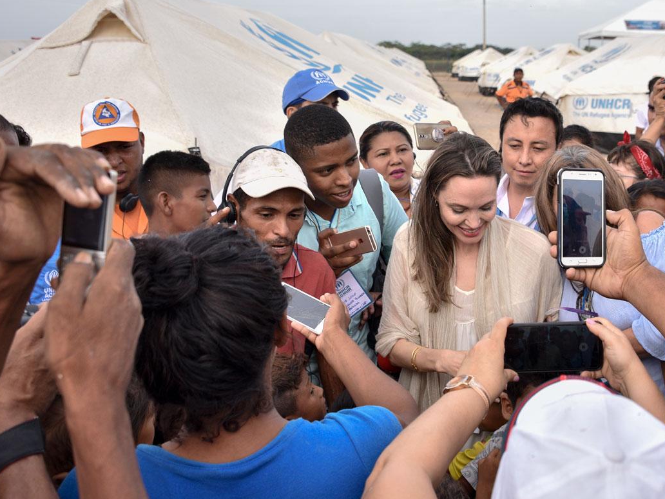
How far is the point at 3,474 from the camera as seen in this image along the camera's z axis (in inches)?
53.3

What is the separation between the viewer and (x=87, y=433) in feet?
3.53

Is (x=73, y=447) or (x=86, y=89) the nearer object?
(x=73, y=447)

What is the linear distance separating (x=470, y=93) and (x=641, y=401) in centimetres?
4164

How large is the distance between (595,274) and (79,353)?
1765mm

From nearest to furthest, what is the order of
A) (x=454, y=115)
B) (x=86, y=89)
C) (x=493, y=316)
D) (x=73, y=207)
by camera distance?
(x=73, y=207) → (x=493, y=316) → (x=86, y=89) → (x=454, y=115)

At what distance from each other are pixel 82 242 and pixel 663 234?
2.33m

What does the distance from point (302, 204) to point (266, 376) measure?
1.38 metres

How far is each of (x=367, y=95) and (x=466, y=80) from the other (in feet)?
149

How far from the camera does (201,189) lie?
3.45 m

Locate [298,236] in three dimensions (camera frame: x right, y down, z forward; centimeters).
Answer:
(-16, -6, 318)

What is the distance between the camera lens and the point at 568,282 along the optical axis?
288cm

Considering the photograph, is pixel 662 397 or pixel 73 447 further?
pixel 662 397

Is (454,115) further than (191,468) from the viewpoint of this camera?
Yes

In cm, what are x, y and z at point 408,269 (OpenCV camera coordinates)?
(32, 8, 292)

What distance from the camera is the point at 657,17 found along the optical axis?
31362mm

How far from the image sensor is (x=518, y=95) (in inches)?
619

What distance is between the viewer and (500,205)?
160 inches

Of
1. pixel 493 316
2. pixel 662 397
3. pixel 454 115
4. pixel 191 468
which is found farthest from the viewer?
pixel 454 115

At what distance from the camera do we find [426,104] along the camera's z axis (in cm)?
1262

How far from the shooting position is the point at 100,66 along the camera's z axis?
7.78 meters

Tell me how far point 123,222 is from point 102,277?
258cm

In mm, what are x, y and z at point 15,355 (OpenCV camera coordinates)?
(-695, 232, 1500)
